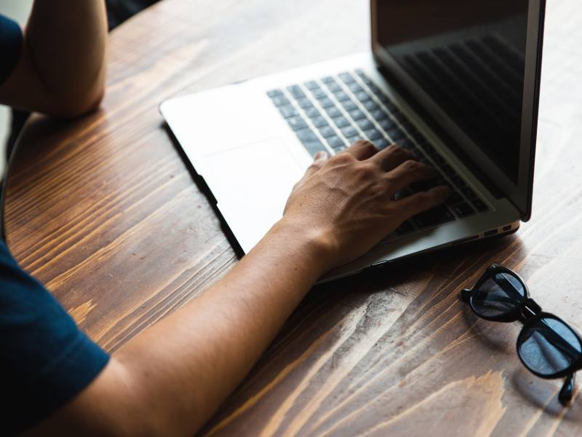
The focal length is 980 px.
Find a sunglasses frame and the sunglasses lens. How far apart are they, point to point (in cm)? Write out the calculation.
Sunglasses frame: pixel (529, 322), depth ~ 78.4 cm
Sunglasses lens: pixel (548, 347), depth ~ 76.7 cm
Gap in the image plane ~ 2.1 cm
Depth gap = 78.4 - 76.7 = 1.7 cm
Total distance = sqrt(gap in the image plane**2 + depth gap**2) = sqrt(2.1**2 + 1.7**2) = 2.7 cm
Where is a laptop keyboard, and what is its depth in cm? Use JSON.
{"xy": [372, 122], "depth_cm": 101.8}
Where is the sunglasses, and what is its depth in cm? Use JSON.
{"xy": [537, 329], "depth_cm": 77.9}
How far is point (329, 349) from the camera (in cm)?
79.6
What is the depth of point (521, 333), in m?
0.784
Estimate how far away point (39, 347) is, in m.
0.689
